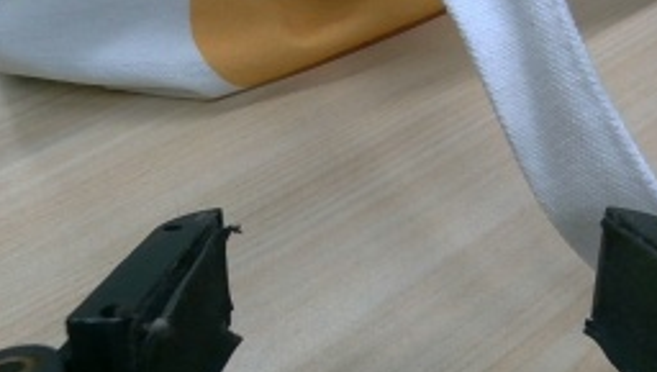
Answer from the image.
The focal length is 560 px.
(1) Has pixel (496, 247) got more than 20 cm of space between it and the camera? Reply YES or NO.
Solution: NO
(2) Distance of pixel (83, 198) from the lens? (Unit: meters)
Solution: roughly 0.163 m
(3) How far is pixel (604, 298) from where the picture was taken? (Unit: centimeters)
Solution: roughly 9.0 cm
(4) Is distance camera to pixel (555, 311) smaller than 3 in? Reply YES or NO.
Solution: NO
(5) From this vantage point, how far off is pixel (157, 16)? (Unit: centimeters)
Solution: roughly 17.3 cm
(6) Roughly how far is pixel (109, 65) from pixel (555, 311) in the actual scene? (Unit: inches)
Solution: roughly 5.7 in
